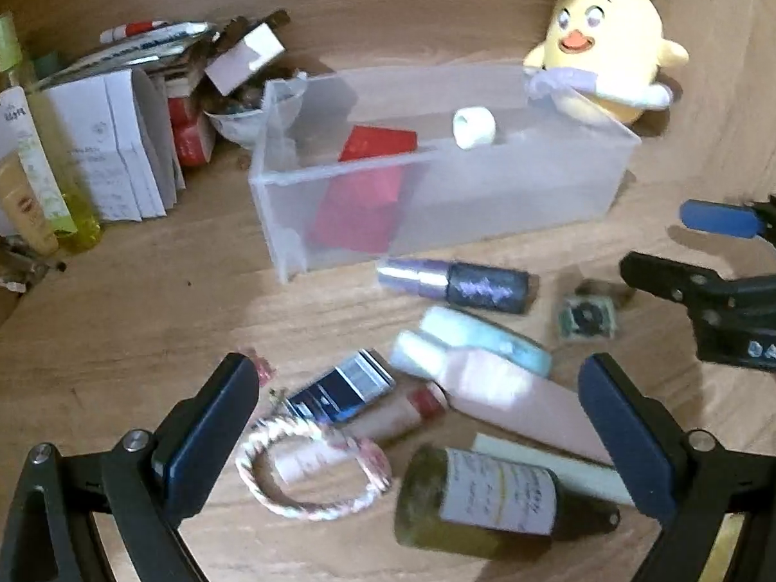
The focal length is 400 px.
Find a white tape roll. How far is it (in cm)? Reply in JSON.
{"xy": [474, 127], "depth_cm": 33.8}
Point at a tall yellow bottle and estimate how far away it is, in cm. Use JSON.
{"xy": [81, 217], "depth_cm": 25.2}
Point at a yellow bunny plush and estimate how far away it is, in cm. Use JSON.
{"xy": [603, 49], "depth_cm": 34.1}
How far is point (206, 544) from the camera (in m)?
0.122
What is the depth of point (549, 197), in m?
0.263
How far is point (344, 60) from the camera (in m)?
0.410
